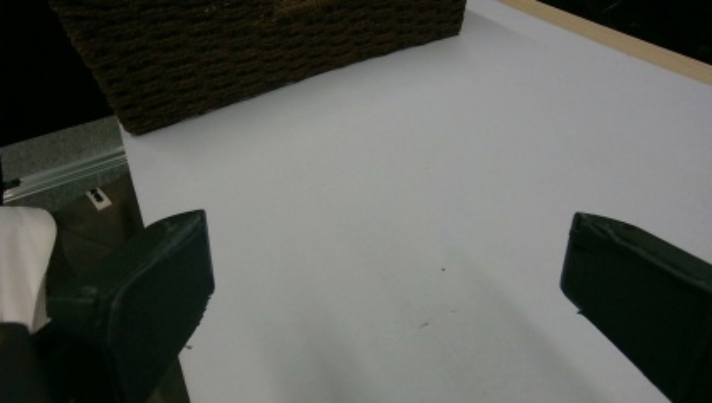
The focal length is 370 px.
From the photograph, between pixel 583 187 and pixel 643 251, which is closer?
pixel 643 251

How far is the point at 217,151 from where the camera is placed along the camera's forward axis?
0.300 meters

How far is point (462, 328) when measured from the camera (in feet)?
0.637

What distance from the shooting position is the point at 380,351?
0.614ft

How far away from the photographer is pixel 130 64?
0.914ft

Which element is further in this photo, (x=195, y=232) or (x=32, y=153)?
(x=32, y=153)

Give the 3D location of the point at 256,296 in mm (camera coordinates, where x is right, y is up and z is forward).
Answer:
(-57, -55, 211)

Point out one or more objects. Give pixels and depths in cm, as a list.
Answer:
- basket [251,51]: 32.2 cm

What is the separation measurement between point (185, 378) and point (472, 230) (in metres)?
0.184

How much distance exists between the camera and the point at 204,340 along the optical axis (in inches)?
7.64

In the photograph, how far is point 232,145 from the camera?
305 mm

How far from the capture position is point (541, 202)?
25.2cm

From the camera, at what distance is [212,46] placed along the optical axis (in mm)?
303

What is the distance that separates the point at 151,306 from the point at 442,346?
0.158 meters

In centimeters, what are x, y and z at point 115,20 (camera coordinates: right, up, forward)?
(-17.1, 12.9, 25.8)

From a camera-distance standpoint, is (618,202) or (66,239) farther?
(66,239)

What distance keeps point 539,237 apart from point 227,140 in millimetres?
251

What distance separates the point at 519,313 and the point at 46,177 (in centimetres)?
130.3
